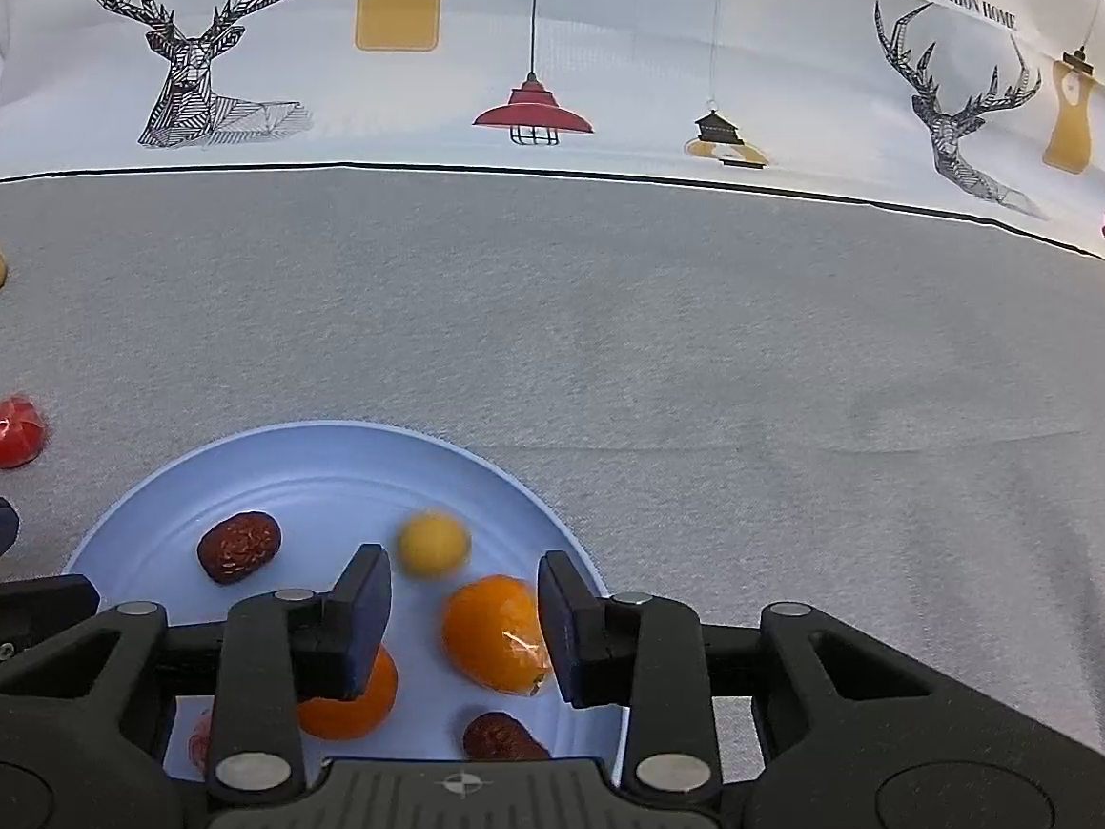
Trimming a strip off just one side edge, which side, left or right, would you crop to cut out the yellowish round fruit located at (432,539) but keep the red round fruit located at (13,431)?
right
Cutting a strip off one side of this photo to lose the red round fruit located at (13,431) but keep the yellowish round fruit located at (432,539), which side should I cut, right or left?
left
